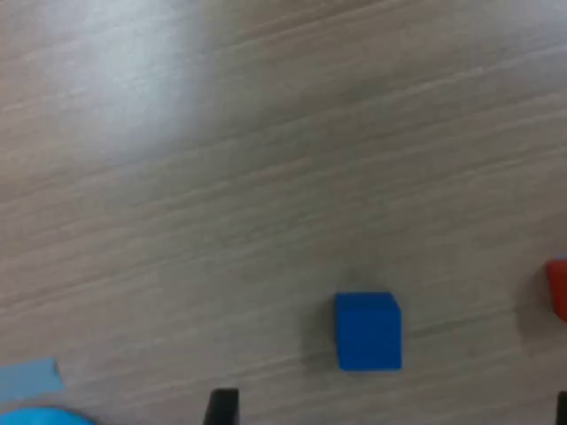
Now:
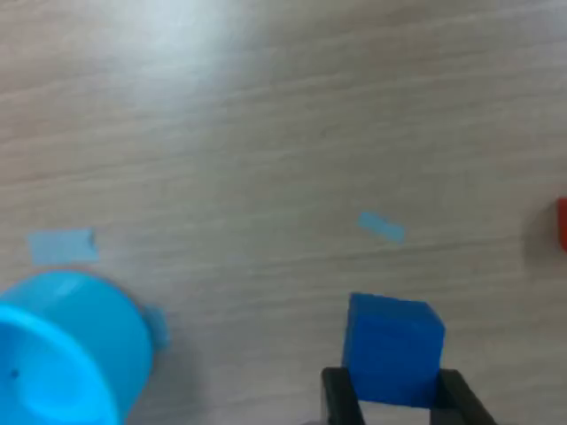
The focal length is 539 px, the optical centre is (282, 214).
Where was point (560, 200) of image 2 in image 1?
[549, 265]
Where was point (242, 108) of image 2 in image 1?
[200, 208]
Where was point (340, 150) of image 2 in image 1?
[310, 240]
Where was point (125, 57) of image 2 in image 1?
[69, 171]
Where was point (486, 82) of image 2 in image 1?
[453, 153]
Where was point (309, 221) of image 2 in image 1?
[288, 318]
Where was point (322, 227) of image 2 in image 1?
[303, 323]
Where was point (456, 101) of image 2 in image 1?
[424, 175]
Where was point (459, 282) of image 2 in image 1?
[456, 363]
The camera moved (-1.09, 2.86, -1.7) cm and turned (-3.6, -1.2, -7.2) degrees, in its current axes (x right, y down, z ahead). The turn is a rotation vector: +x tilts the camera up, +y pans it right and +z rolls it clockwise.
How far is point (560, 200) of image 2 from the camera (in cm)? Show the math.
Match in image 1: (549, 265)
Lens distortion: small
With the camera's turn undone = (549, 265) rotated by (3.6, 1.2, 7.2) degrees = (555, 265)
Parallax in y = 265 - 200 = 65 px
Pixels from centre = 265 - 214 = 51 px
Depth = (focal length * move down - pixels from centre * move ahead) / parallax = (539 * 2.86 - 51 * (-1.7)) / 65 = (1541.54 - (-86.7)) / 65 = 1628.24 / 65 = 25.0 cm
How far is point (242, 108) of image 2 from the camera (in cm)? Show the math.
Match in image 1: (200, 208)
Lens distortion: small
With the camera's turn undone = (200, 208) rotated by (3.6, 1.2, 7.2) degrees = (215, 165)
Parallax in y = 165 - 108 = 57 px
Pixels from centre = 165 - 214 = -49 px
Depth = (focal length * move down - pixels from centre * move ahead) / parallax = (539 * 2.86 - (-49) * (-1.7)) / 57 = (1541.54 - 83.3) / 57 = 1458.24 / 57 = 25.6 cm
